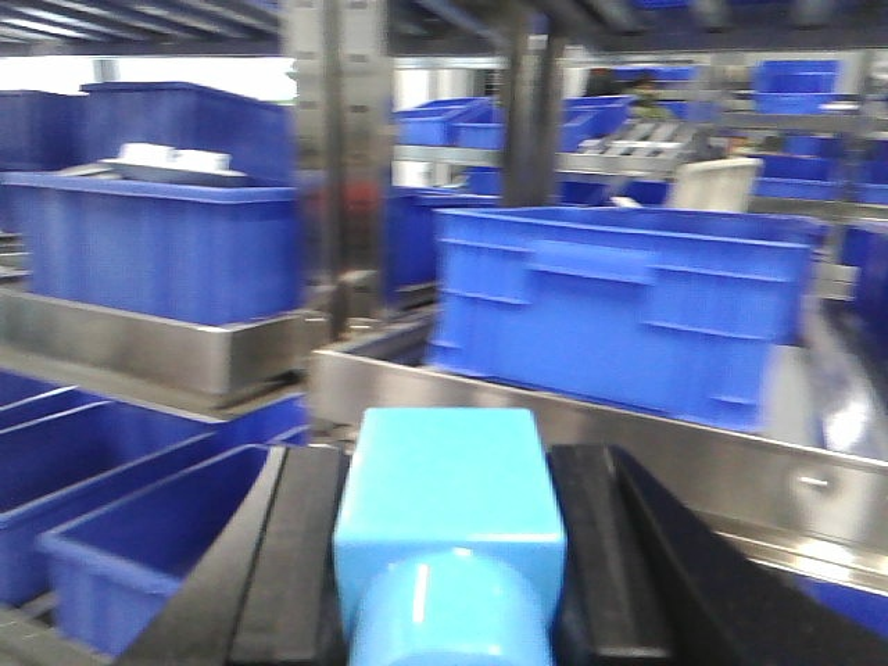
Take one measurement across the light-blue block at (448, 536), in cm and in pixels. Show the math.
Physical span ≈ 3.0 cm
Opposite edges: (335, 536), (565, 536)
Span in pixels = 565 - 335 = 230 px
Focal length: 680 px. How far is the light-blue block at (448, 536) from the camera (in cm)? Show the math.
Depth = focal length * physical span / span in pixels = 680 * 3.0 / 230 = 8.9 cm
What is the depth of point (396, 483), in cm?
9.7
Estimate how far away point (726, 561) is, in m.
0.08
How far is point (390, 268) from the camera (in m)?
0.84
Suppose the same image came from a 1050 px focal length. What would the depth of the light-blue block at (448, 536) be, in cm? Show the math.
Depth = focal length * physical span / span in pixels = 1050 * 3.0 / 230 = 13.7 cm
